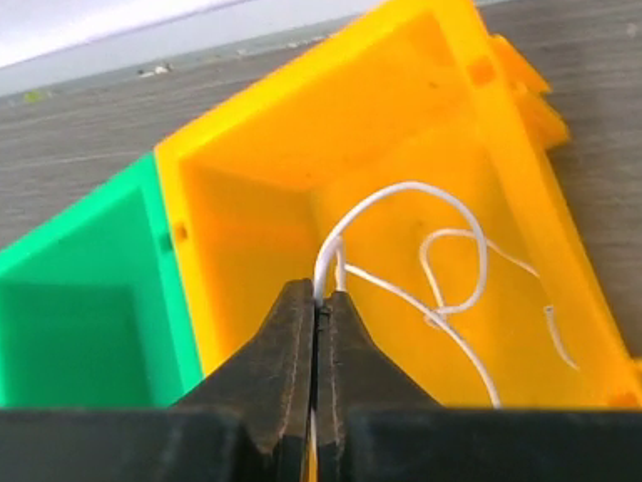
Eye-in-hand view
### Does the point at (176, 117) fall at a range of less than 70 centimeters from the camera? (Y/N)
Y

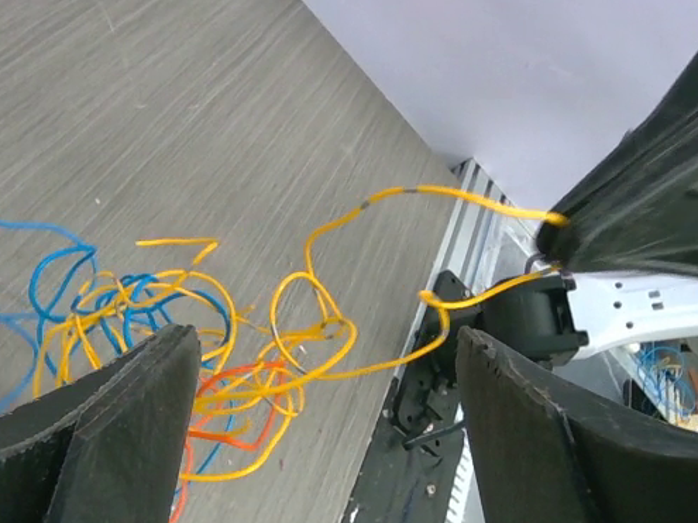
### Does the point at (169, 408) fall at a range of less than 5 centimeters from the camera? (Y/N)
N

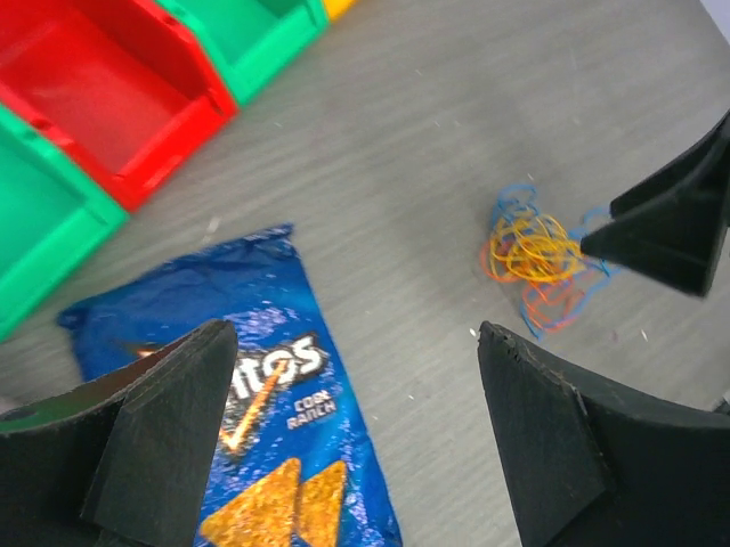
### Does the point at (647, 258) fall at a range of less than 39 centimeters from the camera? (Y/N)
Y

